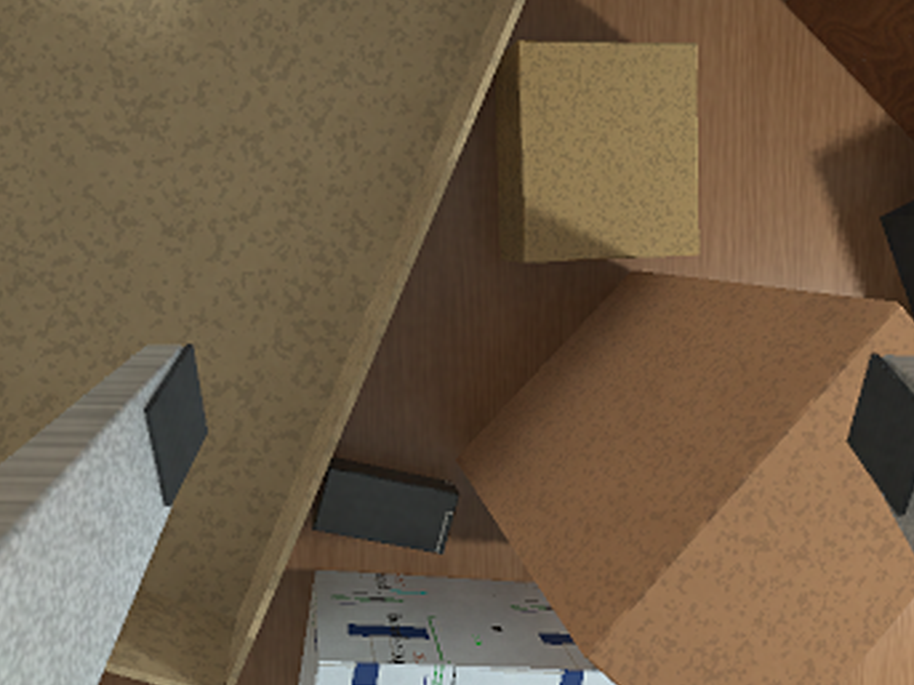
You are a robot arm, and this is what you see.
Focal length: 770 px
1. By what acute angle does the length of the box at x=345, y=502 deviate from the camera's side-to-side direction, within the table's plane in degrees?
16 deg
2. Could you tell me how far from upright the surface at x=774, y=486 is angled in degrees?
90 deg
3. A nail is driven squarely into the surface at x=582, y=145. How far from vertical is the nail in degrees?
0 deg
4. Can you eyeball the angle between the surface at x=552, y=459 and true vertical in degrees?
0 deg
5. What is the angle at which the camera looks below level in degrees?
76 deg
